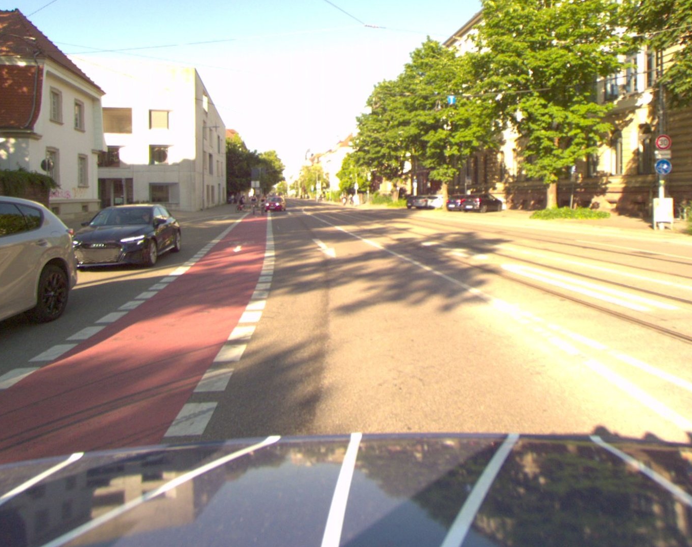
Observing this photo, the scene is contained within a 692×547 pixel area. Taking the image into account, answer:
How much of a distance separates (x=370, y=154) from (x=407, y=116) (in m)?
13.6

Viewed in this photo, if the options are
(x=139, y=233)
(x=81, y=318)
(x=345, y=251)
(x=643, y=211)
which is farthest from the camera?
(x=643, y=211)

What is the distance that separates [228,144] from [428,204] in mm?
44574

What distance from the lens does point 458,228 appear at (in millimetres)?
21361

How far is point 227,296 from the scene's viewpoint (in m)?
8.20

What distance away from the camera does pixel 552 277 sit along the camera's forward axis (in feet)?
29.7

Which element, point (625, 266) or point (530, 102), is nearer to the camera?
point (625, 266)

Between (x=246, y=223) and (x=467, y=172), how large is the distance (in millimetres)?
29695

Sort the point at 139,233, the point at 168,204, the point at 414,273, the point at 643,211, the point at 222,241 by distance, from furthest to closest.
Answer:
1. the point at 168,204
2. the point at 643,211
3. the point at 222,241
4. the point at 139,233
5. the point at 414,273

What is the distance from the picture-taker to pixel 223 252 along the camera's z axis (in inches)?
548

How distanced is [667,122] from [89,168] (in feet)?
107

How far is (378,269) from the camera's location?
10433mm

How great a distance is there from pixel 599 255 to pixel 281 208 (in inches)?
1372

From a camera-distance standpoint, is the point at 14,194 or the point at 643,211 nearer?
the point at 14,194

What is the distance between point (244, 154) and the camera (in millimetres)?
76598

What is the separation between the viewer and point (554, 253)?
12440 millimetres

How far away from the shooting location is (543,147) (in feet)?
80.3

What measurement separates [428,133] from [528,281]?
99.2 ft

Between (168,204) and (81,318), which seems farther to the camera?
(168,204)

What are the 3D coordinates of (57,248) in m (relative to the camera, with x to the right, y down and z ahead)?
(-3.94, -0.37, 6.48)

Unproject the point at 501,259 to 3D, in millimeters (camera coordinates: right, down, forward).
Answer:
(3897, -391, 11577)

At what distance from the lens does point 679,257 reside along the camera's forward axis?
11.5 meters

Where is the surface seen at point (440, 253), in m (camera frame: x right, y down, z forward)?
(2.58, -0.58, 12.67)
